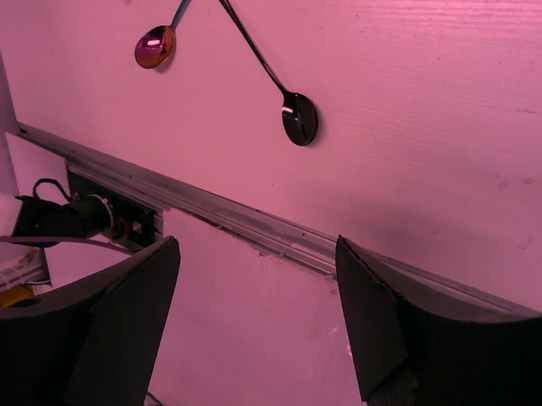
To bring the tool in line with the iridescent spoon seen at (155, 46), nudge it left.
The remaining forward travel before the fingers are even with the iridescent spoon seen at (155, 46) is 287 millimetres.
